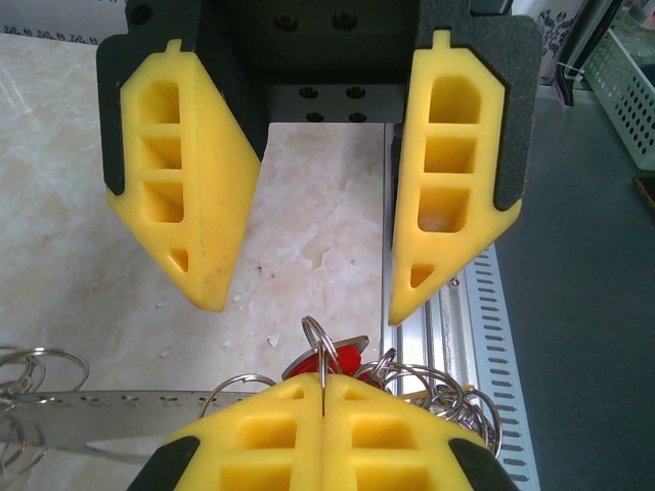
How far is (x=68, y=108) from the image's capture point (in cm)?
55.0

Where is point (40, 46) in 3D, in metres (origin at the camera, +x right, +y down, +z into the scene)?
(-0.446, -0.322, 0.634)

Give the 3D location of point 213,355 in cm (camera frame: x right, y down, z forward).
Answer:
(-9.7, 9.6, 36.3)

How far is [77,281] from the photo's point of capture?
1.300 feet

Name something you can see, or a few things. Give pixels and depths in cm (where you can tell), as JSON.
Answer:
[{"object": "small silvery ring", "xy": [320, 343]}, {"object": "white basket", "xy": [629, 92], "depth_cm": 57.2}]

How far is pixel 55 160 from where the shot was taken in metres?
0.491

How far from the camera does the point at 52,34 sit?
0.717 m

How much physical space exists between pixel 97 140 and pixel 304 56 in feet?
1.617

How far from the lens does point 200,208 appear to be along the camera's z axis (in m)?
0.098

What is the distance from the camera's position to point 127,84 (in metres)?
0.096

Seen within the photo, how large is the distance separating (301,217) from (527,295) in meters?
0.260

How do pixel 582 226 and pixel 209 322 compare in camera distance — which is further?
pixel 582 226

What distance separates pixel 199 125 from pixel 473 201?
6.6 cm

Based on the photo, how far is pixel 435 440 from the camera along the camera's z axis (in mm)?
64

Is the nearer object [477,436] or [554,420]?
[477,436]

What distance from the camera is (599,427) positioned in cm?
34.9

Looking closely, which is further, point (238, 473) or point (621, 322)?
point (621, 322)

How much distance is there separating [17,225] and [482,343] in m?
0.500
